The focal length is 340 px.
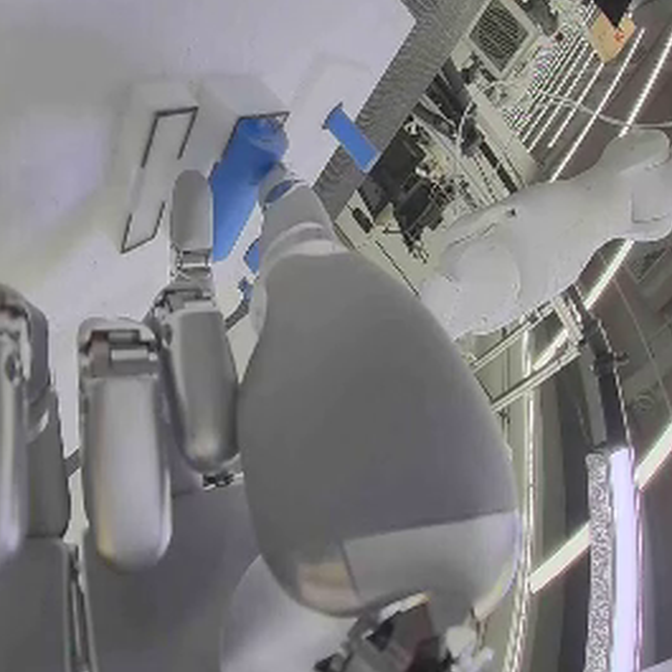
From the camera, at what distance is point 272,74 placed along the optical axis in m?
0.13

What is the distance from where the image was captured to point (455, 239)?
37.1 cm

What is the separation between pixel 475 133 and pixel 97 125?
2.523 ft

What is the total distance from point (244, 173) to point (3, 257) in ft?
0.29

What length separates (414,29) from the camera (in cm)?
26.8

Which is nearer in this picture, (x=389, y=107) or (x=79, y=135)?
(x=79, y=135)

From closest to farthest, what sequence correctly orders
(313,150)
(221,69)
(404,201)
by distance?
(221,69), (313,150), (404,201)

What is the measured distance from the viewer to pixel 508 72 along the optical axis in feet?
6.42

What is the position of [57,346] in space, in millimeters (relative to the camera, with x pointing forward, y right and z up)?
(126, -130, -8)

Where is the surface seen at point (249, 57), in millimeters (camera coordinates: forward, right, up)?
(112, -30, 87)

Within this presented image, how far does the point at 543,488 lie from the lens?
1.95 metres

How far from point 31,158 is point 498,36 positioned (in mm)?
2705

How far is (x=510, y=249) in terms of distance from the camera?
355mm

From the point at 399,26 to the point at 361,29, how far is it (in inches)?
3.09

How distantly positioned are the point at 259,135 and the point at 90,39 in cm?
6.9

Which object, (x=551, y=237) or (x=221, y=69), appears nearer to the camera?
(x=221, y=69)

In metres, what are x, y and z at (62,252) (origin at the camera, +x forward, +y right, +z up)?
(0.093, -0.097, 0.022)

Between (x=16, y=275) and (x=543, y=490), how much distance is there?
8.127ft

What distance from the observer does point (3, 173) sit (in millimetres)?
55

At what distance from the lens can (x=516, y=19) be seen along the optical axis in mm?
1743

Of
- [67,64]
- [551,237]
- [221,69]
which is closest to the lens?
[67,64]

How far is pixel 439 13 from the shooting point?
0.30 m

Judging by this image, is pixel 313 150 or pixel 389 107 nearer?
pixel 313 150
